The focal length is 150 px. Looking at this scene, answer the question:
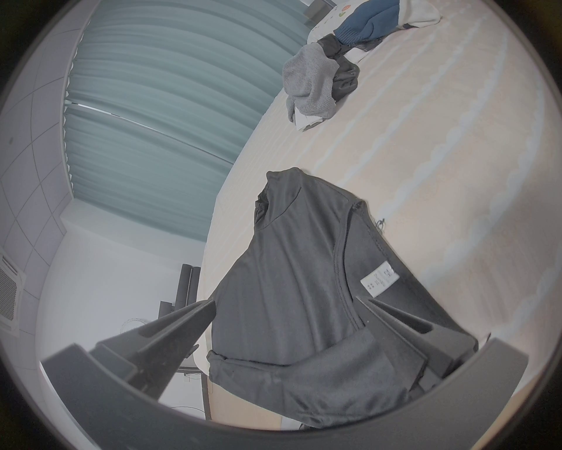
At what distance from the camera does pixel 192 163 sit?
1.446 m

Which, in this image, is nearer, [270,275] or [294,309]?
[294,309]

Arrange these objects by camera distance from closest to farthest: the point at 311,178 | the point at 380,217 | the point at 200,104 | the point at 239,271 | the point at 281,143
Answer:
the point at 380,217 < the point at 311,178 < the point at 239,271 < the point at 281,143 < the point at 200,104

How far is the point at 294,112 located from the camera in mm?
390

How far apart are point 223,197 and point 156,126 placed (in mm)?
1082

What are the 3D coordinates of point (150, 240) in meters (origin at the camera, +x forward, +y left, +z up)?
(1.884, 2.005, -0.232)

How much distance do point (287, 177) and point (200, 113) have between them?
1418mm

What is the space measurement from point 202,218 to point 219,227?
58.29 inches

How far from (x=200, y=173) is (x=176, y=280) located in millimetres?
1599

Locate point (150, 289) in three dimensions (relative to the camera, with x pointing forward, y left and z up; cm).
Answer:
(160.8, 182.6, -90.3)

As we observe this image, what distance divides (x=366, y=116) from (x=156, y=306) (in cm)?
262.2

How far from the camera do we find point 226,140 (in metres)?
1.336

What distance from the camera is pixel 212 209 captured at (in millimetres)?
2010

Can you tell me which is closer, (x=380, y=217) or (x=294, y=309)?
(x=380, y=217)

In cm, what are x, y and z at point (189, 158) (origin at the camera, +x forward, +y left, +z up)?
(140.0, 97.7, 71.9)

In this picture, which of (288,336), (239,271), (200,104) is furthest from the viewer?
(200,104)

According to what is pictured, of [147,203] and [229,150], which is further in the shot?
[147,203]

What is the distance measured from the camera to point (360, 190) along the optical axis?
0.175 meters

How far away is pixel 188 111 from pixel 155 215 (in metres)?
1.570

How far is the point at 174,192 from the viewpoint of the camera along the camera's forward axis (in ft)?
5.491

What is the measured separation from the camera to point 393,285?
0.111m

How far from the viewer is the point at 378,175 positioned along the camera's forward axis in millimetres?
159

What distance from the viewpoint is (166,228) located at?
81.78 inches
